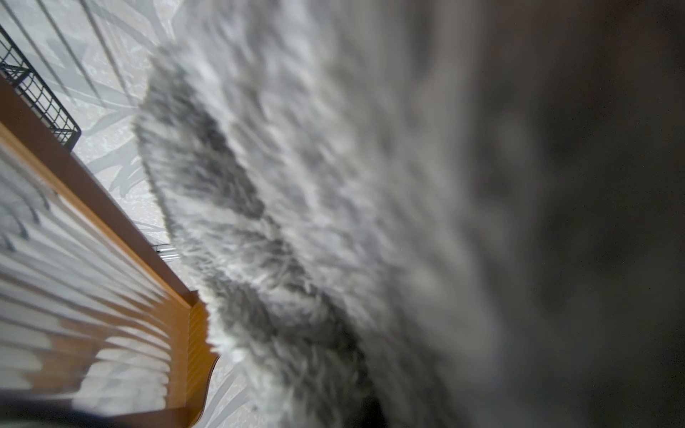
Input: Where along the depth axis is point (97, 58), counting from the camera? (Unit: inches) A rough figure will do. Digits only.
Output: 12
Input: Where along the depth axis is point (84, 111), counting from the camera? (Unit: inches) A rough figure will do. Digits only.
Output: 14
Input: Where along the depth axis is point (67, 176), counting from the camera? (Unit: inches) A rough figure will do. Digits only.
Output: 5
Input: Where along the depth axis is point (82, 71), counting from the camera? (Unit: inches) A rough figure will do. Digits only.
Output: 12
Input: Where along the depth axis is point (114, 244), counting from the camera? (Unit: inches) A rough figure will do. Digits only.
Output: 7
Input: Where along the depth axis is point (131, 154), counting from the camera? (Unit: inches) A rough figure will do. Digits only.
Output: 17
